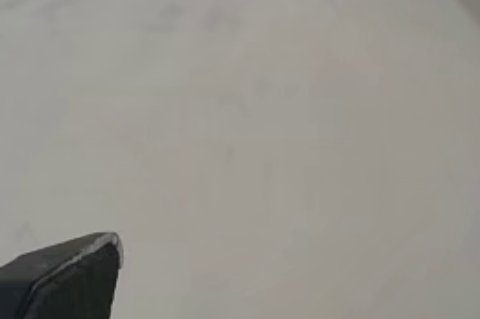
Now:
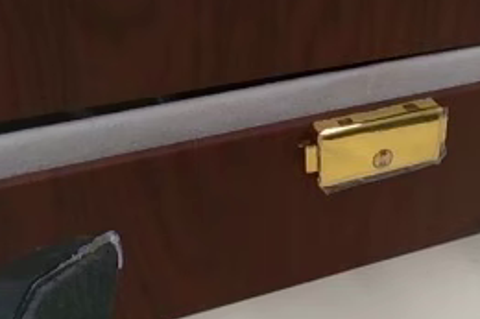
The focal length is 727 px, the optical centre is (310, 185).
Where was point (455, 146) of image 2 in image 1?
out of view
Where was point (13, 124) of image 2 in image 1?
out of view
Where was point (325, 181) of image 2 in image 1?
out of view
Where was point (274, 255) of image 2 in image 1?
out of view
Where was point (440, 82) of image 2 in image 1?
out of view
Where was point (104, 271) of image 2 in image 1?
on the gripper
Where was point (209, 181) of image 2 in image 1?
out of view
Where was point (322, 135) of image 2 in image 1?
out of view
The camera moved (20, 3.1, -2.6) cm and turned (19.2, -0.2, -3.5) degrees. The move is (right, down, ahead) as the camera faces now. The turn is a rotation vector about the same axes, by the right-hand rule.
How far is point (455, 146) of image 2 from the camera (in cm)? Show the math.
In image 1: out of view, so can't triangulate
Estimated depth ≈ 18.9 cm
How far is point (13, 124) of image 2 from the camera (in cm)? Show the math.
In image 1: out of view, so can't triangulate
Estimated depth ≈ 15.0 cm
